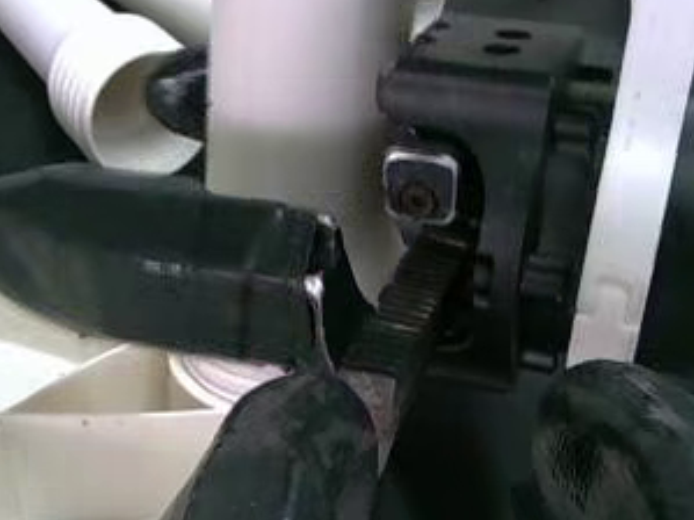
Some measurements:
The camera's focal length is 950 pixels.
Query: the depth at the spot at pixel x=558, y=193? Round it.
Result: 12cm
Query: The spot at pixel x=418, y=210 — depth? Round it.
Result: 13cm
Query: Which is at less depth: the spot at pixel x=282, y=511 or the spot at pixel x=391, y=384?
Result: the spot at pixel x=282, y=511
